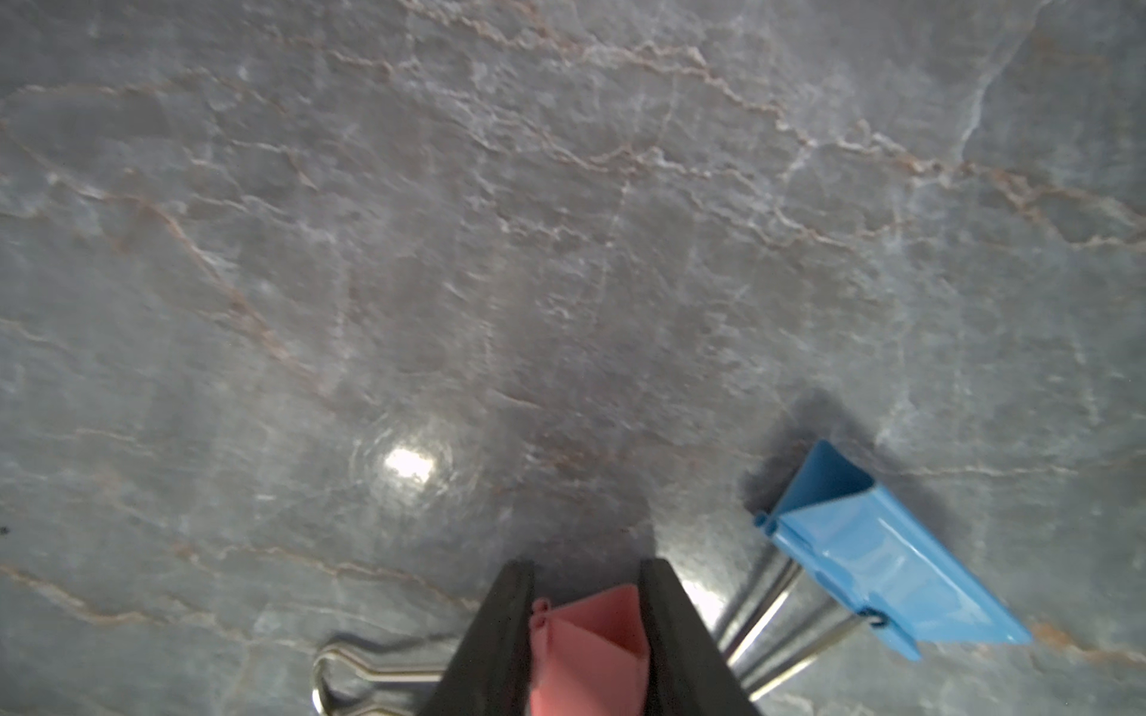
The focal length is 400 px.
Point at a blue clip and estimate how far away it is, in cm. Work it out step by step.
Location: (841, 525)
Edges: (792, 482), (970, 641)
Apparent size = √((970 - 792)² + (641 - 482)²) = 239 px
Actual size ≈ 5.0 cm
Distance = focal length · actual size / apparent size = 400 · 5.0 / 239 = 8.4 cm
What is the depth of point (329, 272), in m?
0.086
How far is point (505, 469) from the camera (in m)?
0.094
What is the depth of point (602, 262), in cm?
8.8
